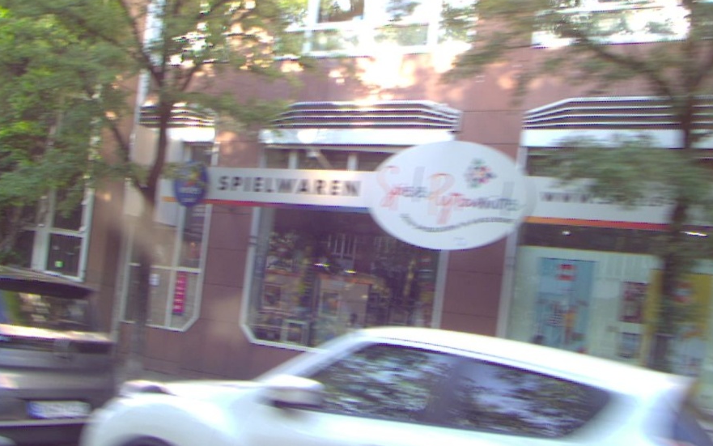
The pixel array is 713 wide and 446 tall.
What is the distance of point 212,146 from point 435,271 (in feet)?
17.2

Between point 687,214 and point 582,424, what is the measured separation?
650cm

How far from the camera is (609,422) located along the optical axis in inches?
137

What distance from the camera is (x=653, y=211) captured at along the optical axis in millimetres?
10654

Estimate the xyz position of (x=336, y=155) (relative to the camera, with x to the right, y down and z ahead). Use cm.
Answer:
(-40, -123, 1556)

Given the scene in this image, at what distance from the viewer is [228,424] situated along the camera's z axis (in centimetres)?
420

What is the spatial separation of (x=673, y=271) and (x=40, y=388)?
6.98 meters

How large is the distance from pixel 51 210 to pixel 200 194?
3.74 metres

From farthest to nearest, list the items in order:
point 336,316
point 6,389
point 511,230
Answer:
point 336,316 → point 511,230 → point 6,389

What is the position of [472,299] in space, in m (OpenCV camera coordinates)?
(1.88, 1.20, 13.05)

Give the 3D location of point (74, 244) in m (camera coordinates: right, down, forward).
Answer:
(-5.64, 0.41, 15.81)

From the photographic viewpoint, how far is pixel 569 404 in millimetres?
3656

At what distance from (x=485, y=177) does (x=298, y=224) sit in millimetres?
5682

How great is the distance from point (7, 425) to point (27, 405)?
0.83 feet

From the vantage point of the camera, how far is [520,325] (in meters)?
12.9

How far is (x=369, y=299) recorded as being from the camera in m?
21.1

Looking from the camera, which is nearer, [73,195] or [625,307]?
[625,307]

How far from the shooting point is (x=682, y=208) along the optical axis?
931 cm

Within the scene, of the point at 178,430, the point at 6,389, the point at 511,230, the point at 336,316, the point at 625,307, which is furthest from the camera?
the point at 336,316

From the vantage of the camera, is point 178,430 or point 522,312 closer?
point 178,430

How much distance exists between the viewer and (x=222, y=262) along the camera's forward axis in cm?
1544

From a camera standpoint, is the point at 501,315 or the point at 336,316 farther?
the point at 336,316

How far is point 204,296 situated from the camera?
15482 mm
